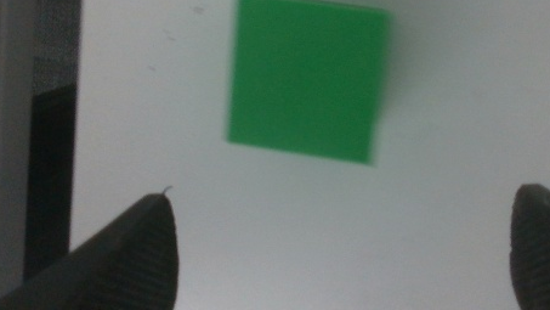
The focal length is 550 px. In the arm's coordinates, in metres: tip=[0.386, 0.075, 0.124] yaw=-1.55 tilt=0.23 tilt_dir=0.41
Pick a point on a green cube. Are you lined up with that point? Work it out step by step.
Green cube: at (308, 75)
Where the gripper would land: (358, 142)
Offset right in the image ≈ -0.015 m
Offset up in the image ≈ 0.024 m
Image right, in the arm's axes = (cos(yaw), sin(yaw)) = (cos(-1.55), sin(-1.55)) = (0.021, -1.000)
Image up, in the arm's axes = (-sin(yaw), cos(yaw)) = (1.000, 0.021)
Move = offset right × image right + offset up × image up = -0.015 × (0.021, -1.000) + 0.024 × (1.000, 0.021) = (0.024, 0.016) m
Goal = tip + move = (0.386, 0.075) + (0.024, 0.016) = (0.410, 0.091) m
Length of the move = √(0.024² + 0.016²) = 0.029 m
Lined up (within 0.02 m)? 0.029 ≥ 0.02, so no
